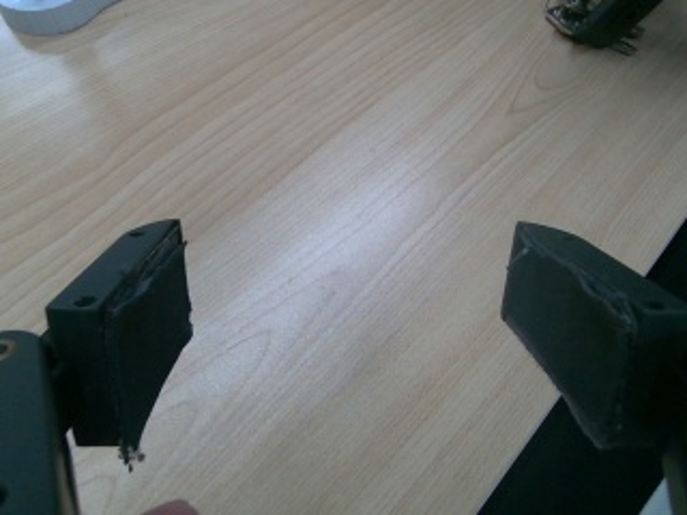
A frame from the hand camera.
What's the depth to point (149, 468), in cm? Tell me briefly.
16.3 centimetres from the camera.
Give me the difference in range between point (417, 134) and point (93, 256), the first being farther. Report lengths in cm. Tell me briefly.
Point (417, 134) sits 5.0 centimetres further back.
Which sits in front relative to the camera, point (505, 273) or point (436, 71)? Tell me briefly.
Closer: point (505, 273)
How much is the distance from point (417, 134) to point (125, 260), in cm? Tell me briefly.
Looks like 19.4 centimetres.
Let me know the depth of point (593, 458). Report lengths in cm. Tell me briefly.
Maybe 17.8 centimetres.
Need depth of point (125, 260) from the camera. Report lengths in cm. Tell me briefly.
Roughly 8.6 centimetres from the viewpoint.
